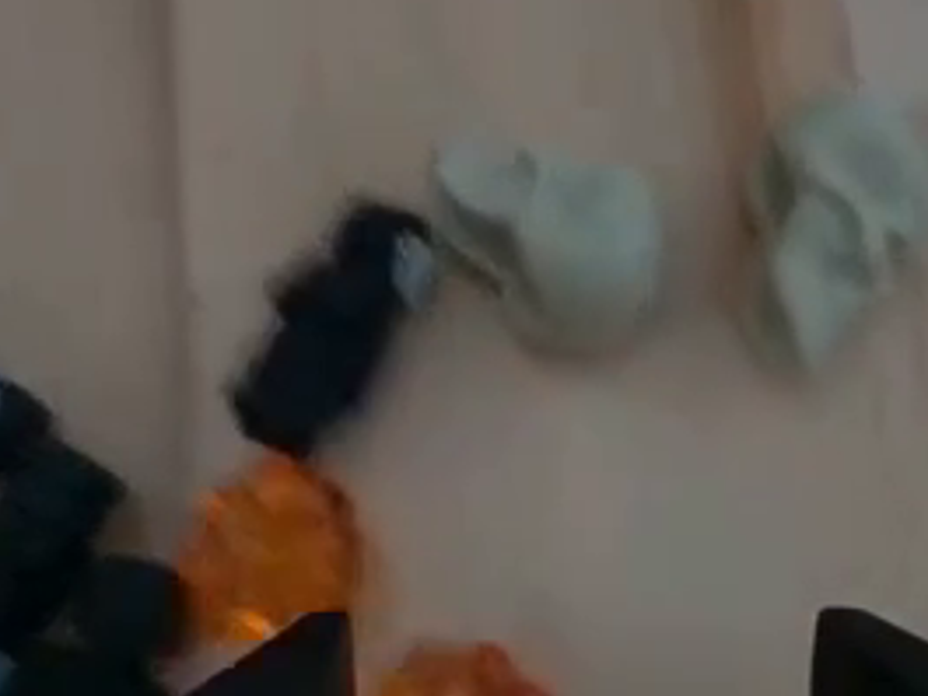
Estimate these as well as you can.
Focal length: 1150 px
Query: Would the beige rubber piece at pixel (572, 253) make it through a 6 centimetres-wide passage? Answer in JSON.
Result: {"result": true}
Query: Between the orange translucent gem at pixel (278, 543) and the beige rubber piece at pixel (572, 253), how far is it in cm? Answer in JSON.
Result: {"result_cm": 5}
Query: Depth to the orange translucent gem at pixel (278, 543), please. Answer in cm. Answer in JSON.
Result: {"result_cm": 13}
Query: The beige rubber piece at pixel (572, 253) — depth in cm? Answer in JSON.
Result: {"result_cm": 13}
